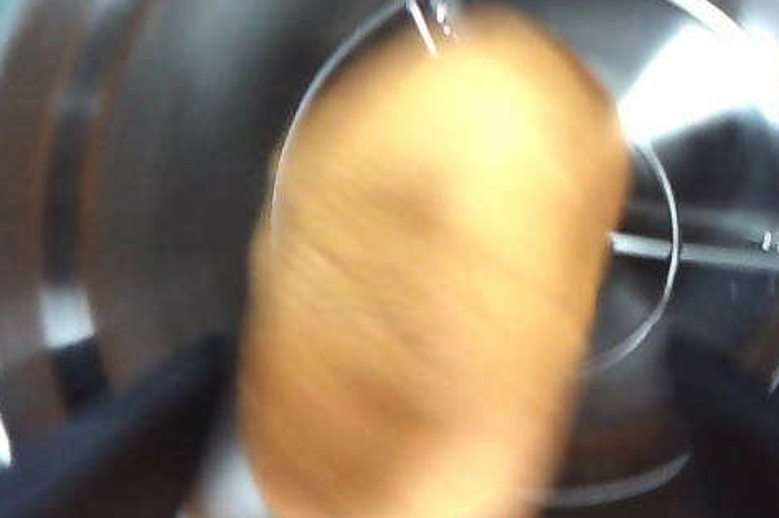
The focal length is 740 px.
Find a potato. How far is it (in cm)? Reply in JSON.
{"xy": [428, 253], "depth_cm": 9.9}
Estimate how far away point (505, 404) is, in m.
0.10
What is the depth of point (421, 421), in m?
0.10
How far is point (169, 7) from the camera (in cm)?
12.2
